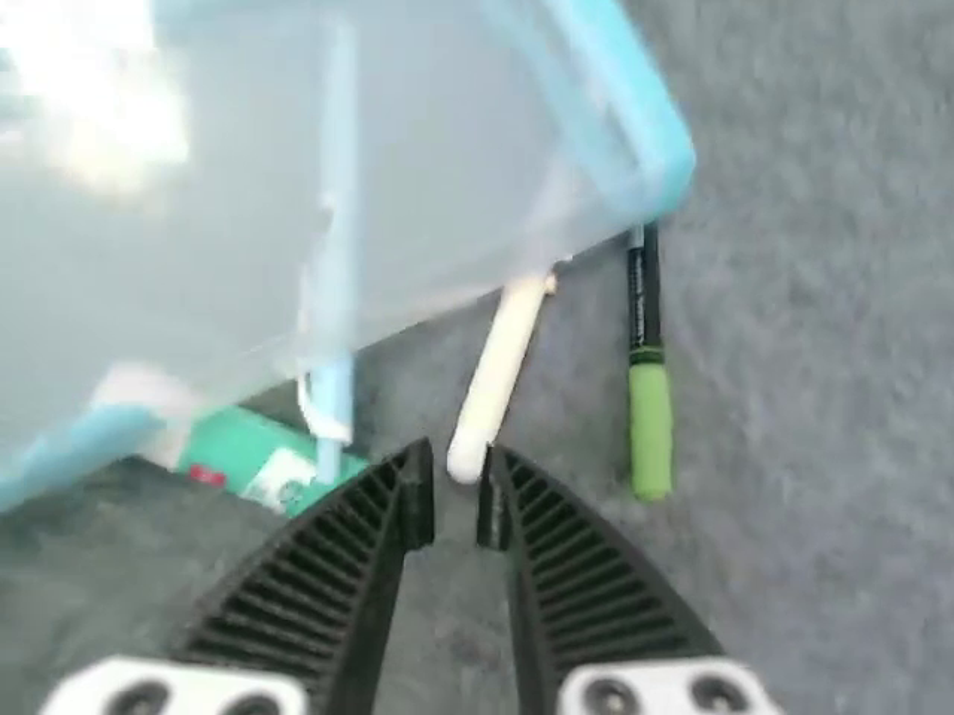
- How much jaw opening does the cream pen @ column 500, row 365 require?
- About 12 mm
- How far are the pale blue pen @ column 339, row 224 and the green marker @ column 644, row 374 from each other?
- About 103 mm
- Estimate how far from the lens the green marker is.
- About 209 mm
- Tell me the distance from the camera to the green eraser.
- About 171 mm
